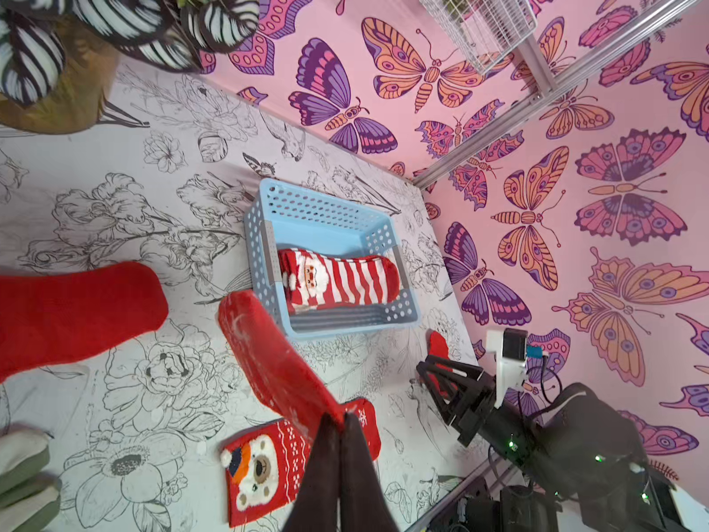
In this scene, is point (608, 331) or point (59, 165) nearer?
point (59, 165)

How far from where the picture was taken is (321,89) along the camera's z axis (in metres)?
0.61

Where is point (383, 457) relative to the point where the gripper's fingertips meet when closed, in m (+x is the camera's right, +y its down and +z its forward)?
(0.047, 0.227, 0.371)

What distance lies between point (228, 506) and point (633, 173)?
897 mm

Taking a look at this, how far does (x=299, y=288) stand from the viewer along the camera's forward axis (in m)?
0.43

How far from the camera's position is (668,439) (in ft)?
1.95

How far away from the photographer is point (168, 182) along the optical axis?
15.22 inches

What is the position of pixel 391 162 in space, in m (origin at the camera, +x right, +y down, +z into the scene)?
(0.103, -0.282, 0.871)

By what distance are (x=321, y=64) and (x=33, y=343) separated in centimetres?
57.2

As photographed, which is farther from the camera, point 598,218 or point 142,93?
point 598,218

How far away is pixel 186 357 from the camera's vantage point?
1.080 ft

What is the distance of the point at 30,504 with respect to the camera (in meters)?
0.21

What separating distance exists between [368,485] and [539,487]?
1.357 feet

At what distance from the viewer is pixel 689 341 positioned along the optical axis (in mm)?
587

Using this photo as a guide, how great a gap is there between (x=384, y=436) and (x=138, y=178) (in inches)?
19.56

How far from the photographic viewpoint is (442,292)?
31.72 inches

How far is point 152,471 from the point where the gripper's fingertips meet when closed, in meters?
0.29

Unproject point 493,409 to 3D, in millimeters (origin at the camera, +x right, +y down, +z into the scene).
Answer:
(173, 168, 384)

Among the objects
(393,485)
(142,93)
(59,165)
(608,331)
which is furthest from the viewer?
(608,331)

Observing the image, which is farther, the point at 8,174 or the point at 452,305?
the point at 452,305

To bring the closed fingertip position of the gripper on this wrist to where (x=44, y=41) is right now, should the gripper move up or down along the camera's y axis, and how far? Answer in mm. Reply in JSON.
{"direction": "up", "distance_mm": 189}

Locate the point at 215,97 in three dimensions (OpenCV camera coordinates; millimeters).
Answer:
(-243, -274, 503)

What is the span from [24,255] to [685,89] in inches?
41.72

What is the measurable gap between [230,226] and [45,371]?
0.802 feet

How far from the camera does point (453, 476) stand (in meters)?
0.56

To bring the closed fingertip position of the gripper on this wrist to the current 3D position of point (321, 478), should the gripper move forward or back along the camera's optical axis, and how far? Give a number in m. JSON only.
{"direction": "back", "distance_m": 0.029}

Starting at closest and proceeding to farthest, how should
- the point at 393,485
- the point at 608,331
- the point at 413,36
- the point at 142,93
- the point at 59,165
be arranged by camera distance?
the point at 59,165, the point at 142,93, the point at 393,485, the point at 413,36, the point at 608,331
